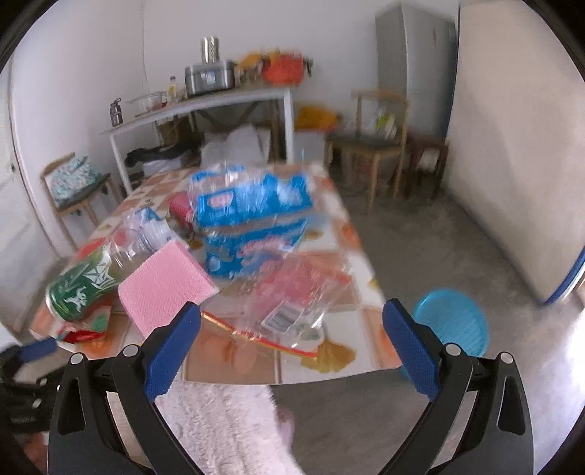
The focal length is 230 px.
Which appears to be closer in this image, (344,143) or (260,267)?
(260,267)

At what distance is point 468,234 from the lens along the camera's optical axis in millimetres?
1069

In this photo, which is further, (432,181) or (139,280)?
(432,181)

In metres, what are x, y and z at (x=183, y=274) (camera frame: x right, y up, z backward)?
(-0.120, -0.037, -0.232)

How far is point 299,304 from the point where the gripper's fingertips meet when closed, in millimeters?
122

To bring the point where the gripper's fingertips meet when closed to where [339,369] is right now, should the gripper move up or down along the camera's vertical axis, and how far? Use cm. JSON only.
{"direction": "down", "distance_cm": 8.4}

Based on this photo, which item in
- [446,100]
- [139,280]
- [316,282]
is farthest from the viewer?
[446,100]

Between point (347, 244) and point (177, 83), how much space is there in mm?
1702

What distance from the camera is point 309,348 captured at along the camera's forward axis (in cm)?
20.3

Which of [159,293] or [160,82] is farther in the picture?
[160,82]

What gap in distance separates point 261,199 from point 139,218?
211 mm

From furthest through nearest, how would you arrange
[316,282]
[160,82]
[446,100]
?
1. [160,82]
2. [446,100]
3. [316,282]

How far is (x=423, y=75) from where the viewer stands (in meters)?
1.209

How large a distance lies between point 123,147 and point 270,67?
4.750 ft

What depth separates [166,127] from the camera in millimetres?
1541

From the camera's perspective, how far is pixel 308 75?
175.2 centimetres

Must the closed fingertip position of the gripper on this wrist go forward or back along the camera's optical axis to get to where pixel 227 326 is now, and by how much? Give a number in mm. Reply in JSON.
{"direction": "forward", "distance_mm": 83}

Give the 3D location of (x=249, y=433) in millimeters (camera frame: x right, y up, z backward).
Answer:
(-41, -197, -167)

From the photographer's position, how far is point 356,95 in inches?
47.76

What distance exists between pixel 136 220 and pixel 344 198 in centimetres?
131.2

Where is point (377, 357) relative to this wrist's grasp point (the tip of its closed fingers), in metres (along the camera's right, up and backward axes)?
(0.086, -0.078, -0.061)

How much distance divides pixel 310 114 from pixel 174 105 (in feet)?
4.677

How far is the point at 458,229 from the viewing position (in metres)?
1.118

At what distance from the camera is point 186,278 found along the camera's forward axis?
0.760 feet

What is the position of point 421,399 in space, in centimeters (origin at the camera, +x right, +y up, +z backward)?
(40.0, -47.9, -46.9)

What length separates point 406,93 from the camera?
52.79 inches

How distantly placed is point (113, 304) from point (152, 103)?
1.407 metres
